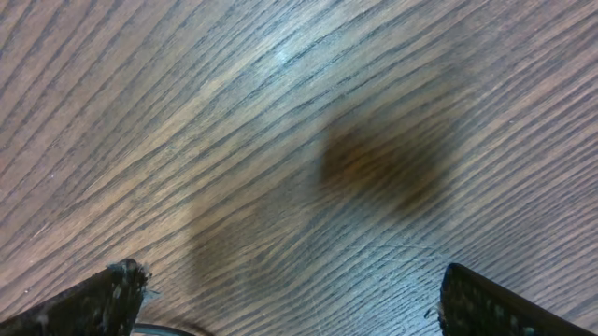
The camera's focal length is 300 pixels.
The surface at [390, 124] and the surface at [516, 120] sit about 2 inches from each other.
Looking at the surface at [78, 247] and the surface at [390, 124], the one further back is the surface at [78, 247].
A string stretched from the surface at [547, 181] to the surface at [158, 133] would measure 6 inches.
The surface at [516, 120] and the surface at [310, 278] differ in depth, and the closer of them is the surface at [516, 120].
